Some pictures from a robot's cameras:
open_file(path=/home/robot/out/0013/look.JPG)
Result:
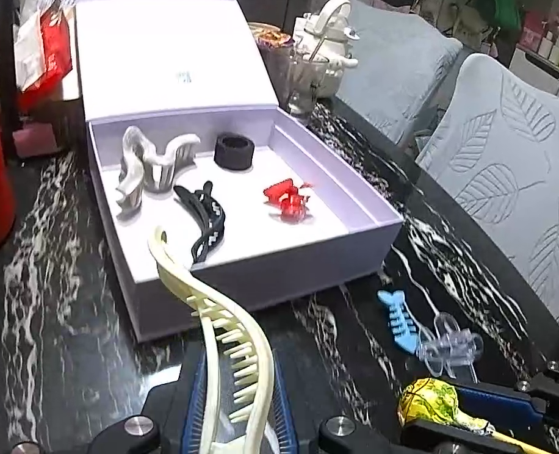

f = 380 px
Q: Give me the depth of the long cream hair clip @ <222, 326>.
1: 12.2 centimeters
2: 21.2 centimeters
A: 1
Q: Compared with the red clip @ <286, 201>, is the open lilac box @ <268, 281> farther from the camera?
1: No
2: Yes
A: 1
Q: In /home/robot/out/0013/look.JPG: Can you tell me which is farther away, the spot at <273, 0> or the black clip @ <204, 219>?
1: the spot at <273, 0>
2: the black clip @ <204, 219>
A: 1
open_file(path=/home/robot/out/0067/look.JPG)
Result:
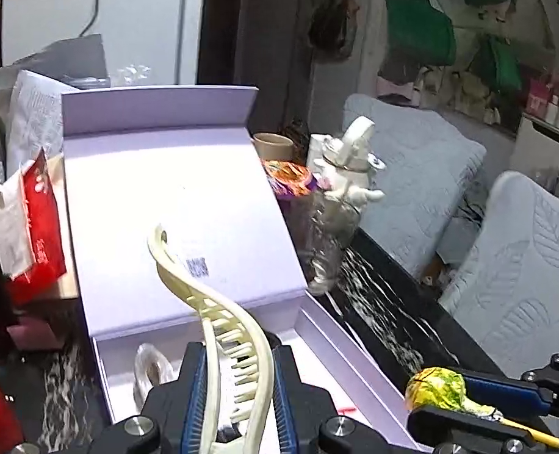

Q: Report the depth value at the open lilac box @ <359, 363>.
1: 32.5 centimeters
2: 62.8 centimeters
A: 1
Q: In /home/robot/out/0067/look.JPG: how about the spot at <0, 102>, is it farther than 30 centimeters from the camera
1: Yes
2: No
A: 1
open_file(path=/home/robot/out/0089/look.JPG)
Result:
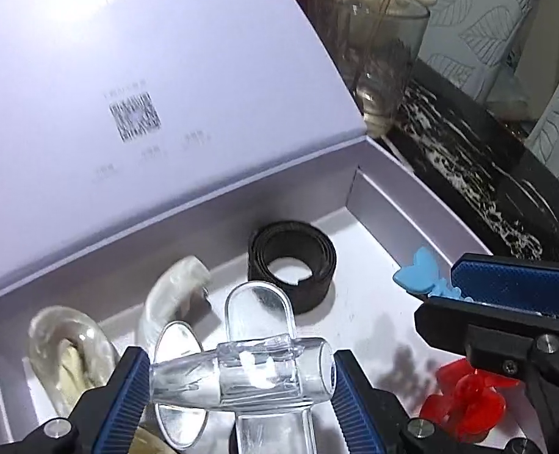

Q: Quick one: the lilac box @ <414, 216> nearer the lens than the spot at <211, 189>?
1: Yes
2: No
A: 2
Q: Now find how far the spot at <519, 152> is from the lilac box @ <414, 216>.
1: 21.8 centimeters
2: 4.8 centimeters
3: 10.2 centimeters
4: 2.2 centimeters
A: 1
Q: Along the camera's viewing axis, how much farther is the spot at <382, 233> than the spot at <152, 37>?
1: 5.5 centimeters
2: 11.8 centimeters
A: 1
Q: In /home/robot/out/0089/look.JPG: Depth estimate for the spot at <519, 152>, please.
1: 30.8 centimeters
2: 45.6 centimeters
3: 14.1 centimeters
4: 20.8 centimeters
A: 1
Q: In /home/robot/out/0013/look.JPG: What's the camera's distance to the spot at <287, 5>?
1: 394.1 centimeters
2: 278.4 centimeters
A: 2
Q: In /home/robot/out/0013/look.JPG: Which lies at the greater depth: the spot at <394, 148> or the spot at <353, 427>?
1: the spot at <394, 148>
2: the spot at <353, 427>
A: 1
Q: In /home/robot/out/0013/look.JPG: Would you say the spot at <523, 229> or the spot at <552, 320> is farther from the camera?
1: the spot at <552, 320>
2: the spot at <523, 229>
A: 2
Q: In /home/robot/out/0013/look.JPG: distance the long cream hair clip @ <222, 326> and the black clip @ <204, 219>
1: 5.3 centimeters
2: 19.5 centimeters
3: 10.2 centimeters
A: 2
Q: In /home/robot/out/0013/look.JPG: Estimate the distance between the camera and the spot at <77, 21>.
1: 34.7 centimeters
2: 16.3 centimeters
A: 1
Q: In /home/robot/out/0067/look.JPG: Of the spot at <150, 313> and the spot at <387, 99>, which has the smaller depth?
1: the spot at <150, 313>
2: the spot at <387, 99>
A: 1
